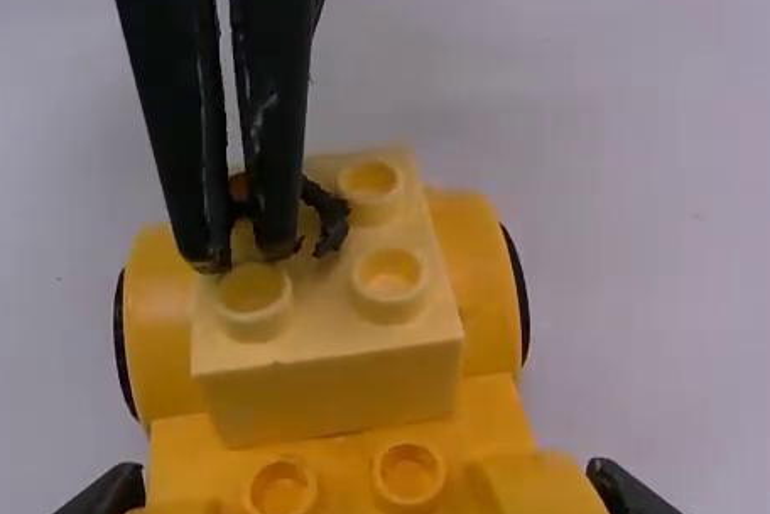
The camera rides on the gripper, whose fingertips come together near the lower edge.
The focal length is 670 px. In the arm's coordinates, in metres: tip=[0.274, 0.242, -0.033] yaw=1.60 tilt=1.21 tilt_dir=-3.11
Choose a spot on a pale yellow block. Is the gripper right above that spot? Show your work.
Pale yellow block: pixel (330, 403)
Spot straight below the gripper: (368, 499)
Offset right in the image ≈ -0.004 m
Offset up in the image ≈ 0.004 m
Image right, in the arm's axes = (cos(yaw), sin(yaw)) = (cos(1.60), sin(1.60)) = (-0.029, 1.000)
Image up, in the arm's axes = (-sin(yaw), cos(yaw)) = (-1.000, -0.029)
Move = offset right · image right + offset up · image up = -0.004 · (-0.029, 1.000) + 0.004 · (-1.000, -0.029) = (-0.004, -0.004) m
New position = tip + move = (0.274, 0.242) + (-0.004, -0.004) = (0.270, 0.238) m
Distance to move = √((-0.004)² + (-0.004)²) = 0.006 m
Lined up (within 0.02 m)? 0.006 < 0.02, so yes
